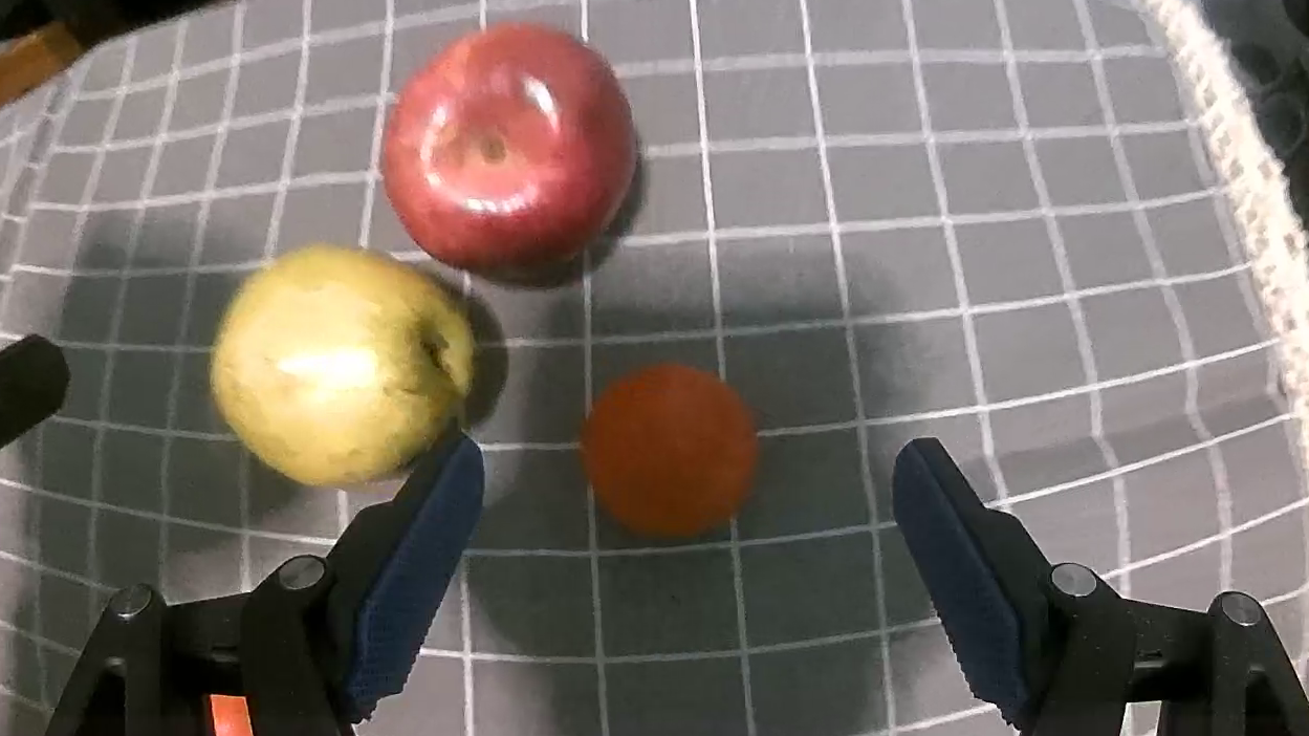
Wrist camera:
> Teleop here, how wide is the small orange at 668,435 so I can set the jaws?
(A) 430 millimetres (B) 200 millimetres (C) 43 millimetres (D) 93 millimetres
(C) 43 millimetres
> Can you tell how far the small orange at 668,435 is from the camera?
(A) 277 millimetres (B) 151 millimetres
(B) 151 millimetres
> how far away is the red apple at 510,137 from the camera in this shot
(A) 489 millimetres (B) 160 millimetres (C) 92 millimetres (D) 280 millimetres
(B) 160 millimetres
